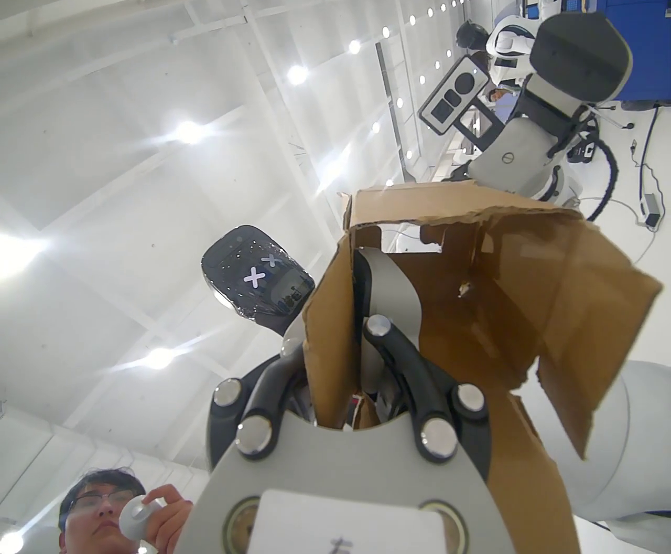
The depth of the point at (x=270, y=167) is 3.760 m.
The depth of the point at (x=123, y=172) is 2.698 m.
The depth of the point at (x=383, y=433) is 0.059 m.
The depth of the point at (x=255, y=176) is 3.650 m.
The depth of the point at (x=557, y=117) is 0.166 m.
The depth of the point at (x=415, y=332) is 0.098 m.
